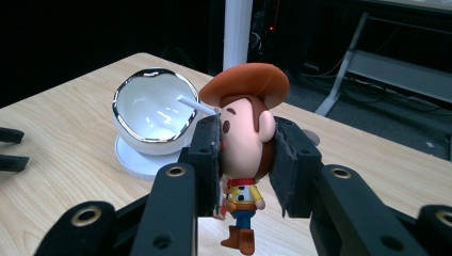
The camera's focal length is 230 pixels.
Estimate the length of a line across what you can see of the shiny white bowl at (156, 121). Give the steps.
Real span ~ 12.6 cm
Edges: (150, 68), (162, 154)
Span in the image = sqrt((162 - 150)**2 + (154 - 68)**2) = 87 px
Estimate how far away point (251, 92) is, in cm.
10.6
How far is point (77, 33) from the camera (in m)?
1.04
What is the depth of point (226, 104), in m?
0.11
